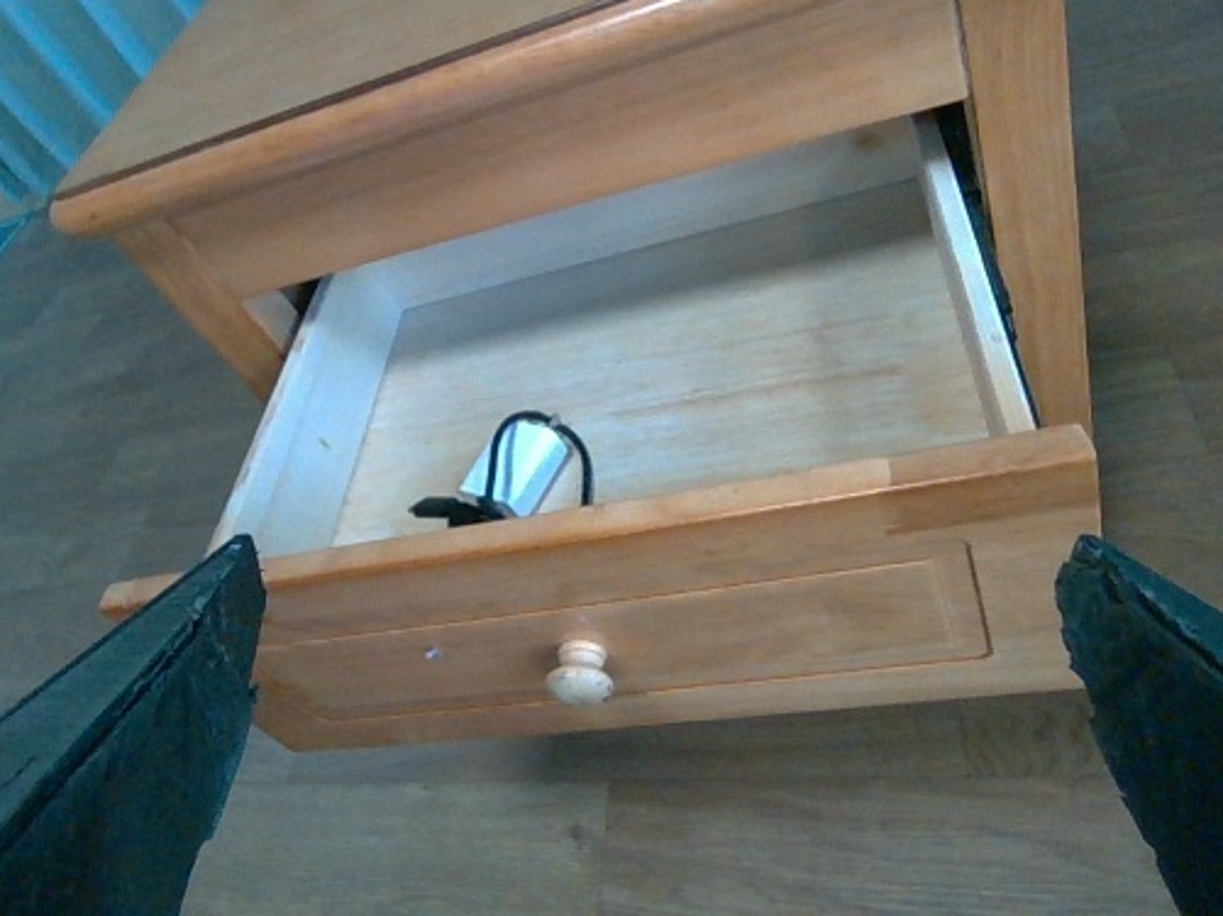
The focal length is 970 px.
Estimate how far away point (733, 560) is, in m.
0.32
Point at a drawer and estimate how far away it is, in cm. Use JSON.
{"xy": [836, 523], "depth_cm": 30.3}
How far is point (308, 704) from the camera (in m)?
0.44
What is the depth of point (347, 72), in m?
0.44
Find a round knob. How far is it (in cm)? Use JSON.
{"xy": [579, 682], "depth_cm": 35.7}
